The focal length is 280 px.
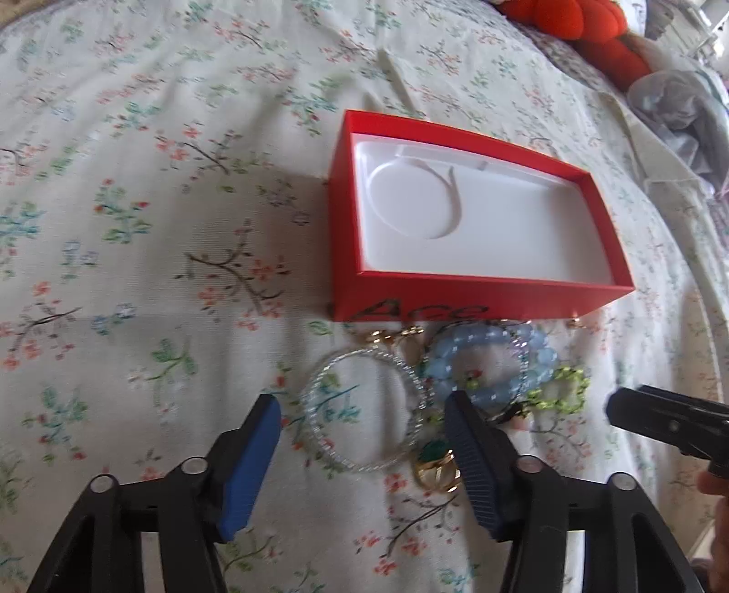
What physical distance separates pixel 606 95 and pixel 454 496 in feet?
2.080

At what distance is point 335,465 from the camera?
0.460 ft

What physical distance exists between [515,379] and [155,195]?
233mm

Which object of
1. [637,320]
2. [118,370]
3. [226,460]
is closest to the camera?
[226,460]

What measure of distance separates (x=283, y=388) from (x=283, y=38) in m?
0.338

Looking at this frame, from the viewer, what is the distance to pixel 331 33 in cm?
26.5

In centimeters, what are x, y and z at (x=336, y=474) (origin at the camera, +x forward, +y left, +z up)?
(13.9, 1.3, -7.7)

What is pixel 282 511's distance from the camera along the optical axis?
0.409 feet

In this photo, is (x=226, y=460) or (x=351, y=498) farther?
(x=351, y=498)

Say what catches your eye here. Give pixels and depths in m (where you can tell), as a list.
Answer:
- gold ring [437,475]
- blue bead bracelet [492,392]
- orange plush [574,27]
- clear beaded bracelet [318,438]
- open red box [479,292]: 0.146 m
- green beaded bracelet [565,392]

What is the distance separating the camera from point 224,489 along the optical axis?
65 millimetres

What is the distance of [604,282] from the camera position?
173mm

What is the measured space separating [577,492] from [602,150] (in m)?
0.528

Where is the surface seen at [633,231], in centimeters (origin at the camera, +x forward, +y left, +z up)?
(29.4, -31.8, 8.9)

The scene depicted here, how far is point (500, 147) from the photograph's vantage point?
0.570 feet

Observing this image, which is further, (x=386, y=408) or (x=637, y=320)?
(x=637, y=320)

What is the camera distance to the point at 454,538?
0.139 meters

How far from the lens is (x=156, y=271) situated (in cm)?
14.0
